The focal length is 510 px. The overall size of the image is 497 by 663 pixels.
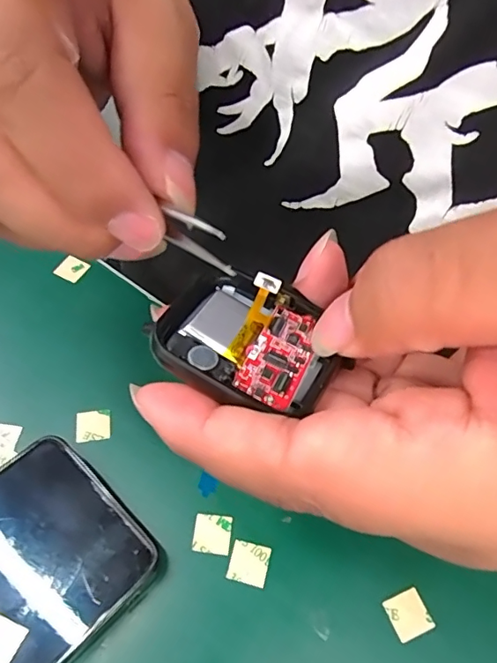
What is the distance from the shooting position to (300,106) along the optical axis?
199 millimetres

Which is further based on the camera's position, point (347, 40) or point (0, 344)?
point (0, 344)

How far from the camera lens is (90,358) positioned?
0.266 m

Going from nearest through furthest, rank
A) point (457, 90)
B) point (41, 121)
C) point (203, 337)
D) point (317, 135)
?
point (41, 121)
point (203, 337)
point (457, 90)
point (317, 135)

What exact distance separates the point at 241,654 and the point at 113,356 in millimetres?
149

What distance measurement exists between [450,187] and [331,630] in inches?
6.76

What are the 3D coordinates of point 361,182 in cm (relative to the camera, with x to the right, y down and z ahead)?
(4.3, -5.7, 19.4)

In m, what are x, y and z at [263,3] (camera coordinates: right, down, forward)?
(0.005, -0.114, 0.180)

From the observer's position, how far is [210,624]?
194 millimetres

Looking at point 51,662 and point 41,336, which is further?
point 41,336

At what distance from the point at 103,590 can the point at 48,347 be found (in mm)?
130

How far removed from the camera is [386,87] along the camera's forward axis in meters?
0.168

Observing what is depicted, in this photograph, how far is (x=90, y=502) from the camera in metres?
0.209

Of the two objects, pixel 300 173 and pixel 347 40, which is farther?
pixel 300 173

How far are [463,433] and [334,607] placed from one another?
0.465 ft

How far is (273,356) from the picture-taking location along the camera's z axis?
12.7cm

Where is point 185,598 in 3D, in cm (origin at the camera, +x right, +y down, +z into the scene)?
(-2.5, 10.5, 19.9)

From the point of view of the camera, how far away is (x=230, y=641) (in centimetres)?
19.2

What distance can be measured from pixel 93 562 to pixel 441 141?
0.199 metres

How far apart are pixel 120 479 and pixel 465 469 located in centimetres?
17.1

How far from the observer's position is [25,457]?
0.717 feet

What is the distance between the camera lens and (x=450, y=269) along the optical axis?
3.77 inches

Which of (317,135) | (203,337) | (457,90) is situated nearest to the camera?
(203,337)
